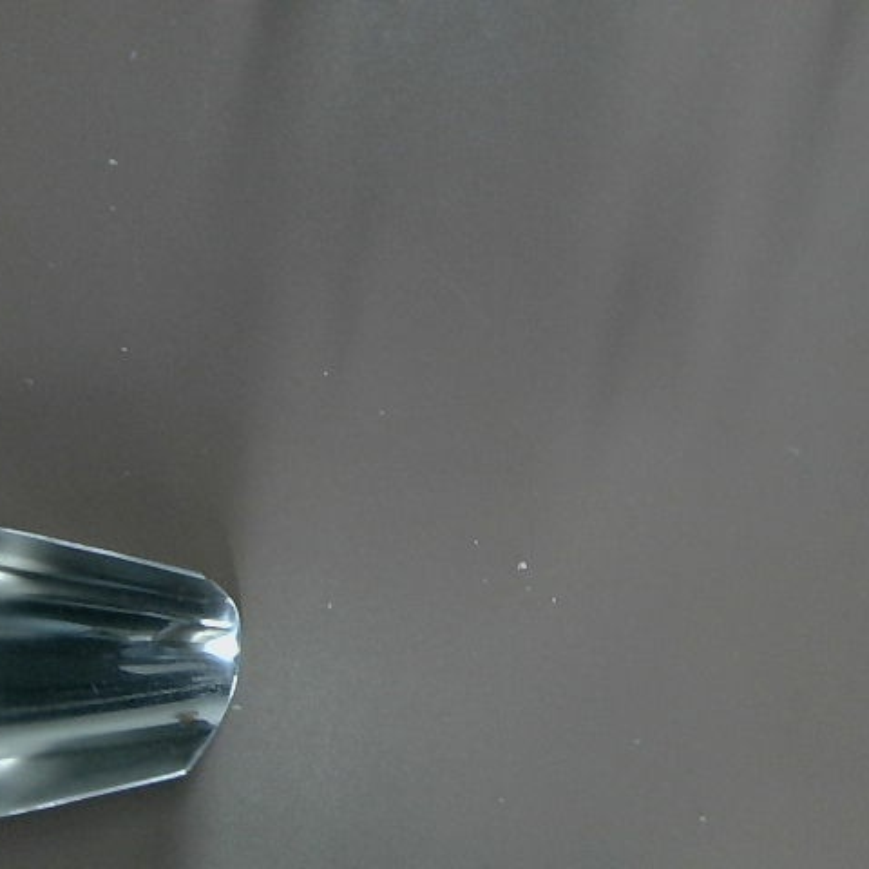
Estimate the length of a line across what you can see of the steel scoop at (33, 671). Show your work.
Actual size: about 9.0 cm
Edges: (33, 534), (33, 808)
Size in the image = 808 - 534 = 274 px
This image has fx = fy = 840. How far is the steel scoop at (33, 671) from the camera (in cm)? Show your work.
Depth = focal length * actual size / size in the image = 840 * 9.0 / 274 = 27.6 cm
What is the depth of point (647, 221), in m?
0.303
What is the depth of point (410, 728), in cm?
30.7
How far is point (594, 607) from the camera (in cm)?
31.0
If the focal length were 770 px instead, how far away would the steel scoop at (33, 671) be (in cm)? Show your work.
Depth = focal length * actual size / size in the image = 770 * 9.0 / 274 = 25.3 cm
